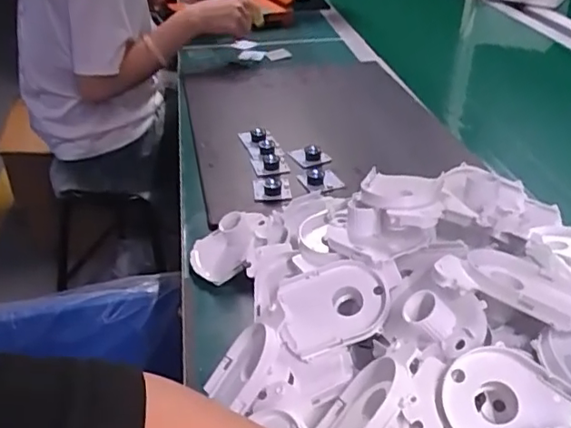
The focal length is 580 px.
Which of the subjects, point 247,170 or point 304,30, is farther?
point 304,30

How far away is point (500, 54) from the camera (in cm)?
145.6

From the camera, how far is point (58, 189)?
1.231 m

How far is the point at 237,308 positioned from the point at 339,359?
153mm

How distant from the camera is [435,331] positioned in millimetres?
385

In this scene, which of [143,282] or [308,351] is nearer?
[308,351]

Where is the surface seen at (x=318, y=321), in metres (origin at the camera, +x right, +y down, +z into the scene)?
(0.025, 0.083, 0.446)

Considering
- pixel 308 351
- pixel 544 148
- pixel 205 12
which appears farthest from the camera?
pixel 544 148

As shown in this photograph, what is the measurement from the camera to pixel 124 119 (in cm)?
107.9

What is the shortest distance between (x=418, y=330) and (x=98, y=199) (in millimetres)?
953

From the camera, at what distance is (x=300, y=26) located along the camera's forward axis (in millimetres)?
1145

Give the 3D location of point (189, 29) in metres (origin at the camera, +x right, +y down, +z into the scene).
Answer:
(-0.170, -0.326, 1.021)

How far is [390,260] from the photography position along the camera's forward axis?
0.438 m

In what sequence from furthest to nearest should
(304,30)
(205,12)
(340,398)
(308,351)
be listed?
1. (304,30)
2. (205,12)
3. (308,351)
4. (340,398)

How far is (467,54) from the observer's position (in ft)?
5.023

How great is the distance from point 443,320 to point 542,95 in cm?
120.3

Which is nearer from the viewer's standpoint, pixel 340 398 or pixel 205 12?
pixel 340 398

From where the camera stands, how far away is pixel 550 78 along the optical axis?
133.1 centimetres

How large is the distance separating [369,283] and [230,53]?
0.774 metres

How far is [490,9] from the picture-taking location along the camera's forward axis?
1.381 metres

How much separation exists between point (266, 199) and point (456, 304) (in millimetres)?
323

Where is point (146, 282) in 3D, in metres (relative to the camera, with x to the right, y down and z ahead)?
(-0.183, 0.090, 0.761)

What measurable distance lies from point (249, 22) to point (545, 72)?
76.2 centimetres
